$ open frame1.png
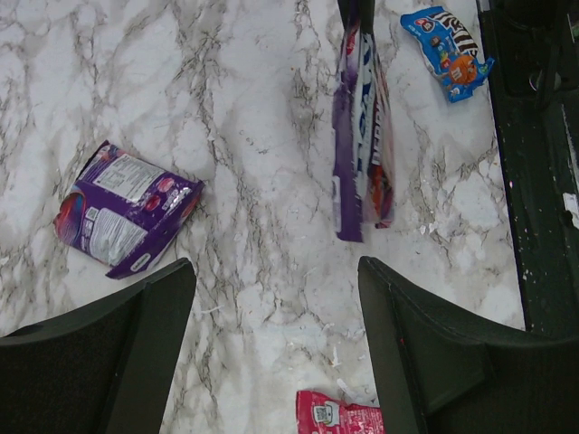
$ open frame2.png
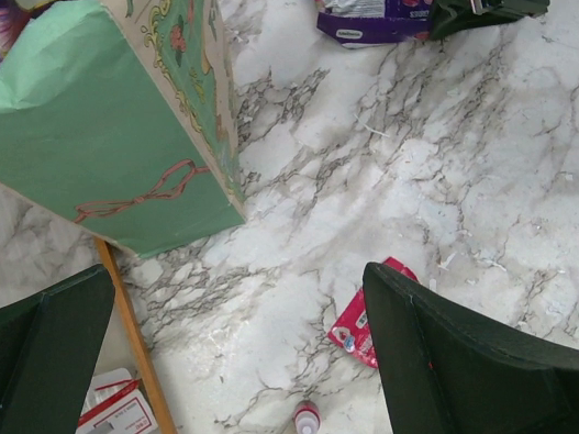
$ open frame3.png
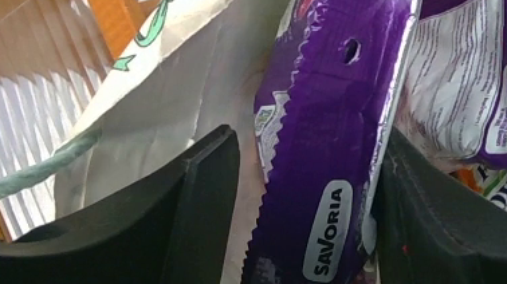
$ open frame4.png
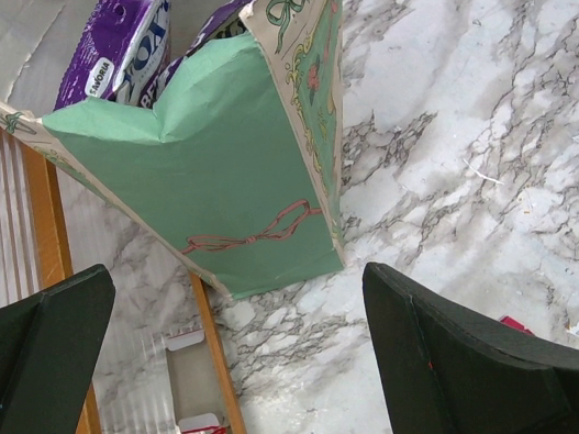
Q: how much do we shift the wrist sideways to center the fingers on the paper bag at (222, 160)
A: 0.9 cm left
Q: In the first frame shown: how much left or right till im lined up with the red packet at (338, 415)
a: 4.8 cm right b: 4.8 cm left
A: a: 4.8 cm right
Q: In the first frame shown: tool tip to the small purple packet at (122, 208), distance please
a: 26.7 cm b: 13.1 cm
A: a: 26.7 cm
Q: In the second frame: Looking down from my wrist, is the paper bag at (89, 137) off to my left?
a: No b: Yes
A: b: Yes
